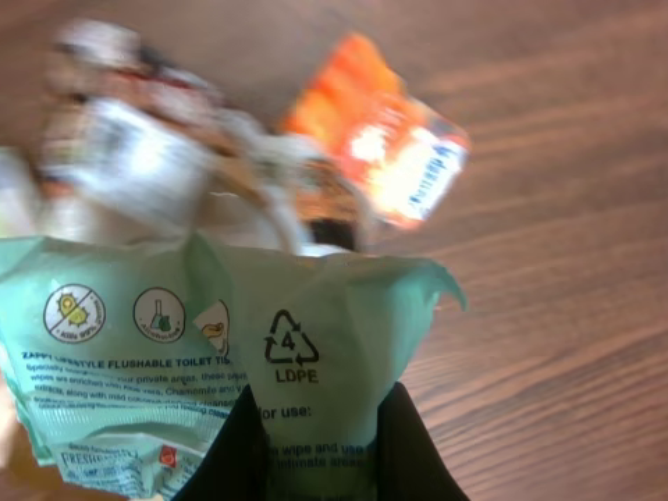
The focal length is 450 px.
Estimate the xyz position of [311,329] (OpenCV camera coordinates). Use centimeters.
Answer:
(-0.4, 1.3, 7.4)

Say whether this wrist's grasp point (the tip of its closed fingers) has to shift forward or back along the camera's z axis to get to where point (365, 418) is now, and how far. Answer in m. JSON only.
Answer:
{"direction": "back", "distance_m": 0.022}

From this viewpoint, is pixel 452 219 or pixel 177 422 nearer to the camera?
pixel 177 422

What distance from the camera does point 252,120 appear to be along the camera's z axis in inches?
8.32

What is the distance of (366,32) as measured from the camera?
0.686ft

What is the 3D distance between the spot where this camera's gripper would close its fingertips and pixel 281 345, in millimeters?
30

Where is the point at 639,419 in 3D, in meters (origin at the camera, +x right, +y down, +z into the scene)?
(0.184, 0.103, 0.286)

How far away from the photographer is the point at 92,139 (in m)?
0.18

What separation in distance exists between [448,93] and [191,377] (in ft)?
0.61

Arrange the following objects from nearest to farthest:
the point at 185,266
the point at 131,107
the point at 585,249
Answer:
the point at 185,266, the point at 131,107, the point at 585,249

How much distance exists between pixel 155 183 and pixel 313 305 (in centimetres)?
13.2

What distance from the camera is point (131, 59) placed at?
182mm

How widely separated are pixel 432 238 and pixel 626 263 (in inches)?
4.39

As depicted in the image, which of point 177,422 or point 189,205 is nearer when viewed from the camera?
point 177,422

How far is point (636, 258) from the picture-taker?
0.845ft

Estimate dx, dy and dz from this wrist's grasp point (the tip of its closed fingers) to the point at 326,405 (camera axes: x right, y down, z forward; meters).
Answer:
(0.007, -0.010, -0.025)

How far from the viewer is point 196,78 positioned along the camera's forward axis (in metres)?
0.20

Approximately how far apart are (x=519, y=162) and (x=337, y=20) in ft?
0.37

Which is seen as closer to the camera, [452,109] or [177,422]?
[177,422]

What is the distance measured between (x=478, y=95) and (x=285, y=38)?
0.10 meters

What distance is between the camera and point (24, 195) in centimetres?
19.5

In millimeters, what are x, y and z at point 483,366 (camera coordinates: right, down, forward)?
(84, 66, 263)

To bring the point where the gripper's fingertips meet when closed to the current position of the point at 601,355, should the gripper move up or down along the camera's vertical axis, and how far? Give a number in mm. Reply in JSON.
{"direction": "down", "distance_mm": 27}

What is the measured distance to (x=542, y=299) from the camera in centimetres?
25.6

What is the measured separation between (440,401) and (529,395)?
0.05 m

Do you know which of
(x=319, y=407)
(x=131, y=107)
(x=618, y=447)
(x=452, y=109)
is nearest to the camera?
(x=319, y=407)

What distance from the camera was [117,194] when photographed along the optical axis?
182 millimetres
